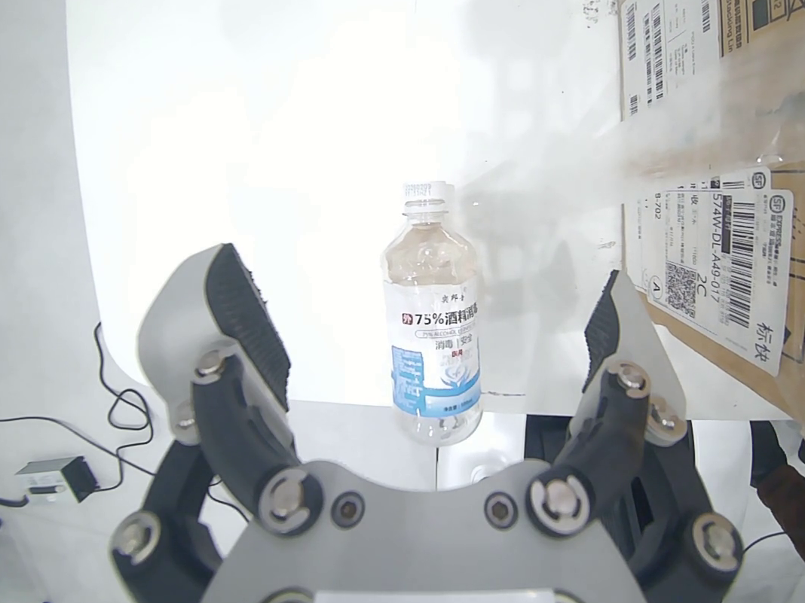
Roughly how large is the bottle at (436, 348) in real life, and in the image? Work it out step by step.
Real size ≈ 17.7 cm
Edges: (423, 183), (444, 445)
Size in the image = √((444 − 423)² + (445 − 183)²) = 263 px
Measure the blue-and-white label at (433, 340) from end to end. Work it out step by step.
Real size ≈ 8.9 cm
Edges: (430, 286), (438, 417)
Size in the image = √((438 − 430)² + (417 − 286)²) = 131 px
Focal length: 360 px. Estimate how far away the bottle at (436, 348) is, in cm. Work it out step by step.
Distance from the camera = focal length × real size ÷ size in the image = 360 × 17.7 ÷ 263 = 24.2 cm
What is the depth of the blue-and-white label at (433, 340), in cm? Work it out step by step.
Distance from the camera = focal length × real size ÷ size in the image = 360 × 8.9 ÷ 131 = 24.5 cm
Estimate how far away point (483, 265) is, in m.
0.283
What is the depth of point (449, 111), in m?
0.262
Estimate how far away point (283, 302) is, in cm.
29.9
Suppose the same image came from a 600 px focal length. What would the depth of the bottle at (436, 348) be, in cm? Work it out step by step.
Distance from the camera = focal length × real size ÷ size in the image = 600 × 17.7 ÷ 263 = 40.4 cm
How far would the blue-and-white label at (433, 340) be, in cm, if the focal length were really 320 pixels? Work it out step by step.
Distance from the camera = focal length × real size ÷ size in the image = 320 × 8.9 ÷ 131 = 21.7 cm
